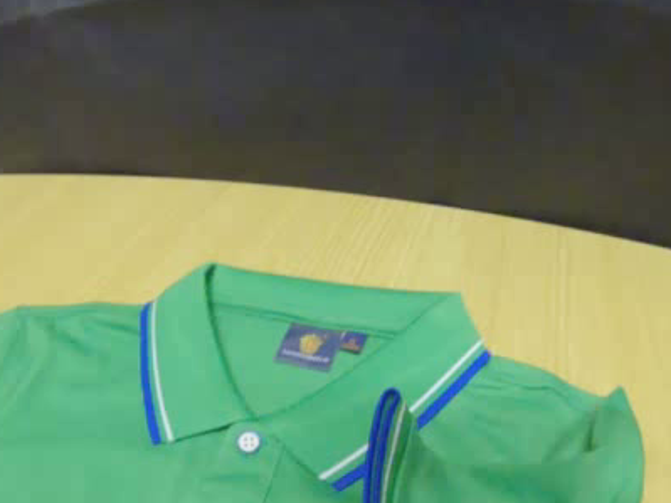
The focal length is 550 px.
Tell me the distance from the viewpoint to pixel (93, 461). Roughly 19.7 centimeters.
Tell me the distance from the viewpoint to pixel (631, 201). Roughly 33.0 centimeters.
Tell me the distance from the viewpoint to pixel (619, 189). Roughly 32.8 centimeters.
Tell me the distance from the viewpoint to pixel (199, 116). Roughly 39.0 centimeters.
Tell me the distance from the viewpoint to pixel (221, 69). Roughly 35.8 centimeters.
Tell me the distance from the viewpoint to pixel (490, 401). Roughly 23.1 centimeters.
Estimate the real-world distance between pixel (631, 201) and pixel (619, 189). They're about 1.3 centimeters apart.
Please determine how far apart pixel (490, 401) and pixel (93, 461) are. Roughly 18.1 centimeters in a straight line.
